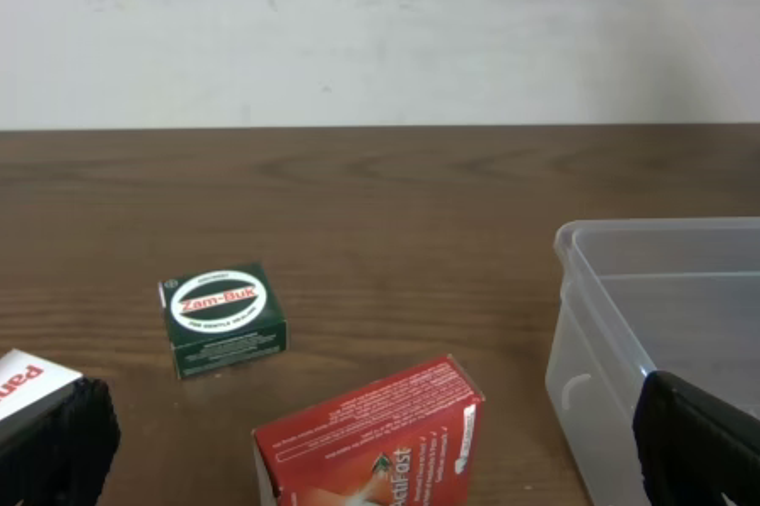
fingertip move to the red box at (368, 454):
Right 0.2 cm, then down 9.2 cm, then forward 6.6 cm
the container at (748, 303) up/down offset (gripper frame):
Down 10.7 cm
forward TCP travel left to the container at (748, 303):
17.6 cm
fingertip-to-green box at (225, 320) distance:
23.4 cm
